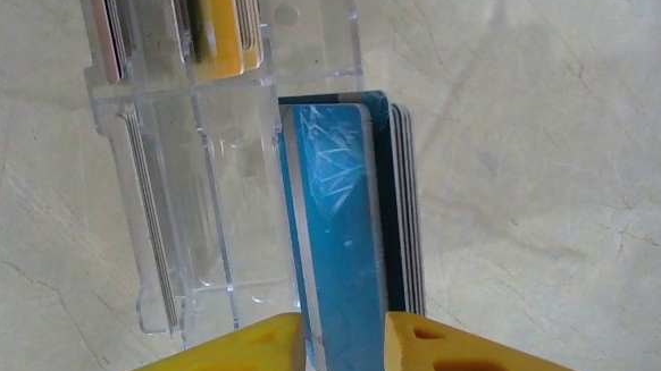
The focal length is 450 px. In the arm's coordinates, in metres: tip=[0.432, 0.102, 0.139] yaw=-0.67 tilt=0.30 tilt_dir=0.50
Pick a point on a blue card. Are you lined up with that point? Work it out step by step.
Blue card: pixel (343, 237)
Spot straight below the gripper: (335, 297)
Offset right in the image ≈ 0.002 m
Offset up in the image ≈ 0.015 m
Image right, in the arm's axes = (cos(yaw), sin(yaw)) = (cos(-0.67), sin(-0.67)) = (0.784, -0.621)
Image up, in the arm's axes = (-sin(yaw), cos(yaw)) = (0.621, 0.784)
Move = offset right × image right + offset up × image up = 0.002 × (0.784, -0.621) + 0.015 × (0.621, 0.784) = (0.011, 0.011) m
Target = tip + move = (0.432, 0.102) + (0.011, 0.011) = (0.443, 0.113) m
Length of the move = √(0.011² + 0.011²) = 0.016 m
Lined up (within 0.02 m)? 0.016 < 0.02, so yes
